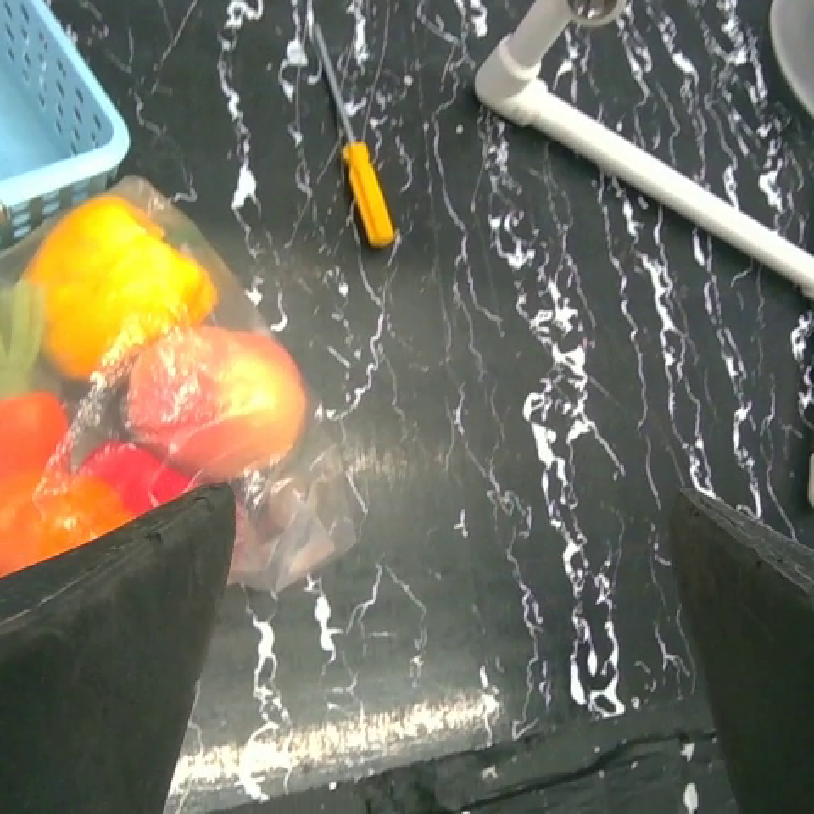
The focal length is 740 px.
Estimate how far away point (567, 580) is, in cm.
48.2
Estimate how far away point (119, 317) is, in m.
0.322
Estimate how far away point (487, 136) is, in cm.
53.8
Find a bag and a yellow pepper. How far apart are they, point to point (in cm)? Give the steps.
Bag: at (66, 382), depth: about 31.5 cm
Yellow pepper: at (126, 287), depth: about 32.3 cm
Difference across the image: about 4.8 cm
Depth difference = 32.3 - 31.5 = 0.8 cm
Straight-line distance = sqrt(difference across the image^2 + depth difference^2) = sqrt(4.8^2 + 0.8^2) = 4.9 cm
